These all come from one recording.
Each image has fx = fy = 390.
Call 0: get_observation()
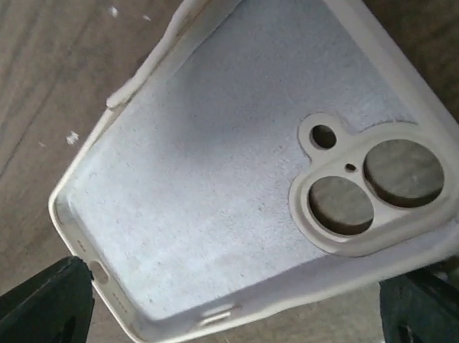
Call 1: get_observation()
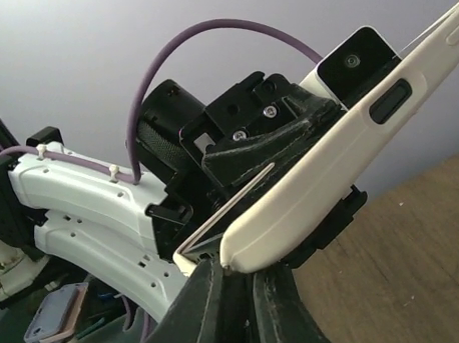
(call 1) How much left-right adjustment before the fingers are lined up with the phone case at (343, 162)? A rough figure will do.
1 inch to the right
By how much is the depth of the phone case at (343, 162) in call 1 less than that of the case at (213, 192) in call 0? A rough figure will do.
1 inch
